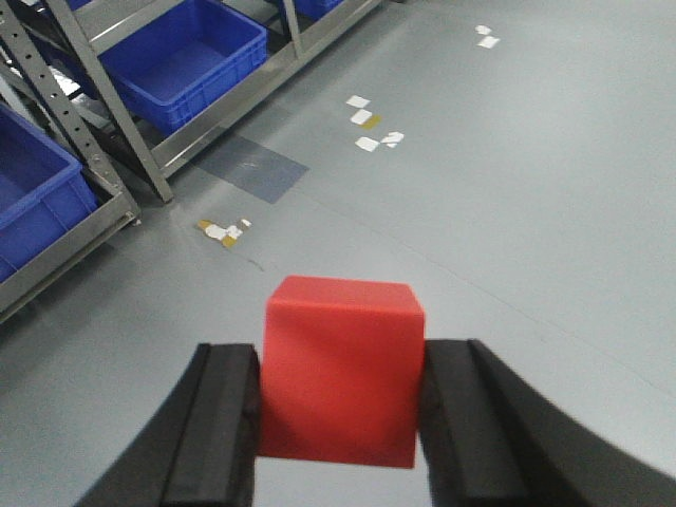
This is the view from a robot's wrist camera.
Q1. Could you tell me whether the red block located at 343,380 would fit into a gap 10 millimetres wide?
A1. nope

